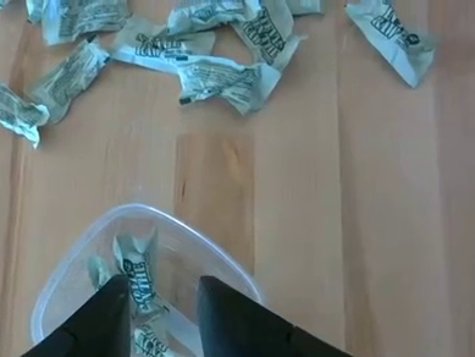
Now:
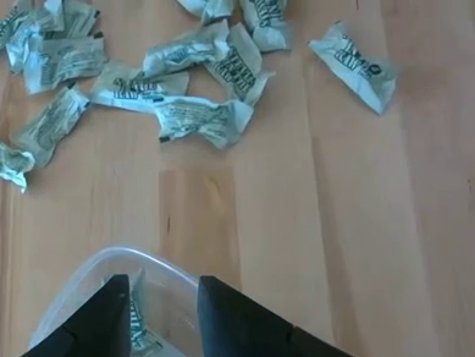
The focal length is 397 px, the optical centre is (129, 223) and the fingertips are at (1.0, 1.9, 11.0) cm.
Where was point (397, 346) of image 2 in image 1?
[409, 328]
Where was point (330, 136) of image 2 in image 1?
[358, 108]
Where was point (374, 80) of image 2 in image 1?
[411, 50]
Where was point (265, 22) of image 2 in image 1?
out of view
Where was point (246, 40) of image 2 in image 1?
[278, 1]
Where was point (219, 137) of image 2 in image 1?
[242, 102]
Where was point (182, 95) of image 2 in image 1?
[207, 55]
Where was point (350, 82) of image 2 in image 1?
[385, 52]
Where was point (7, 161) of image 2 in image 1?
[20, 115]
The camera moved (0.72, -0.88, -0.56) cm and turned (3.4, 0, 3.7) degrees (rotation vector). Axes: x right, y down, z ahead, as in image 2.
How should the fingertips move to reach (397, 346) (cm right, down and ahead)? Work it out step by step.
Match in image 1: (409, 328)
Lens distortion: small
Without the rotation = (409, 328) rotated by (-3.4, 0, -3.7) degrees = (421, 335)
Shift in x = 421 − 397 = 24 px
Pixels from centre = 421 − 129 = 292 px
Depth = (focal length × move right − pixels from centre × move ahead) / shift = (397 × 0.72 − 292 × (-0.56)) / 24 = (285.84 − (-163.52)) / 24 = 449.36 / 24 = 18.7 cm
Right of the camera ≈ 12.8 cm
Down from the camera ≈ 5.9 cm
From the fingertips = (right, down, depth) − fingertips = (12.8, 5.9, 18.7) − (1.0, 1.9, 11.0) = (11.8, 4.0, 7.7) cm
Would closing now pinch that exact spot? no
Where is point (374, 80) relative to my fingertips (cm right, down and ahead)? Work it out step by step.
Match in image 1: (411, 50)
Lens distortion: small
Without the rotation = (411, 50) rotated by (-3.4, 0, -3.7) degrees = (393, 60)
Shift in y = 60 − 80 = -20 px
Pixels from centre = 60 − 223 = -163 px
Depth = (focal length × move down − pixels from centre × move ahead) / shift = (397 × (-0.88) − (-163) × (-0.56)) / (-20) = (-349.36 − 91.28) / (-20) = -440.64 / (-20) = 22.0 cm
Right of the camera ≈ 13.8 cm
Down from the camera ≈ -8.1 cm
From the fingertips = (right, down, depth) − fingertips = (13.8, -8.1, 22.0) − (1.0, 1.9, 11.0) = (12.8, -10.0, 11.0) cm
Would closing now pinch that exact spot? no
